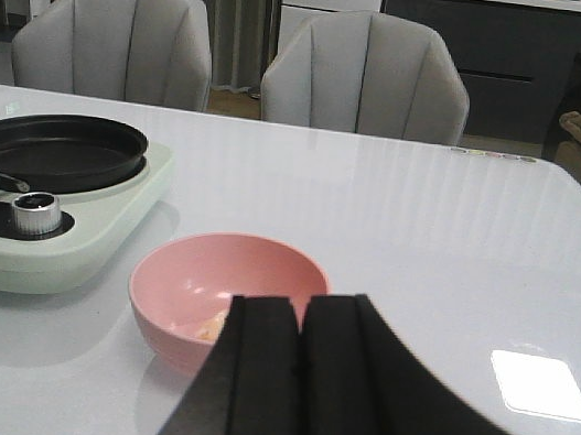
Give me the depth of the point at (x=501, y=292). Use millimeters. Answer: 507 mm or so.
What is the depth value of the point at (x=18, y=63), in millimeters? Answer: About 1284 mm from the camera.
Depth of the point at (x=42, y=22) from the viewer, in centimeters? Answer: Approximately 128.3 cm.
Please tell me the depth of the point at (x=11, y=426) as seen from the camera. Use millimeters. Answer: The point at (x=11, y=426) sits about 318 mm away.
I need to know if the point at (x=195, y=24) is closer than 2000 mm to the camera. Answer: yes
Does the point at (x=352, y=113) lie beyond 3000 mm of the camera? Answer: no
